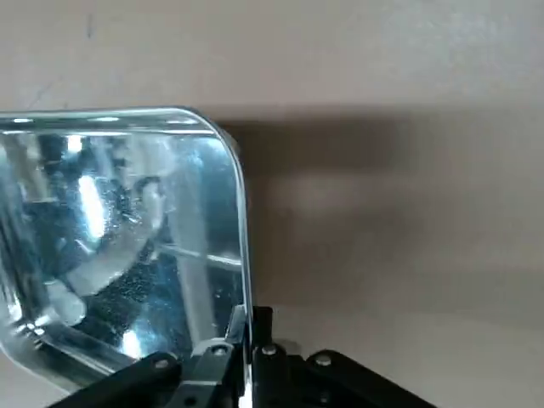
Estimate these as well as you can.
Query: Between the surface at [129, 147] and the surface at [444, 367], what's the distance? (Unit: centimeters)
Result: As the crow flies, the surface at [129, 147] to the surface at [444, 367] is 22.4 cm.
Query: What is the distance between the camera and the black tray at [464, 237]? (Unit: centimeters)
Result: There isn't a black tray in this view.
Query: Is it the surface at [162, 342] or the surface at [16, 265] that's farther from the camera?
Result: As for the surface at [162, 342] and the surface at [16, 265], the farther away is the surface at [16, 265].
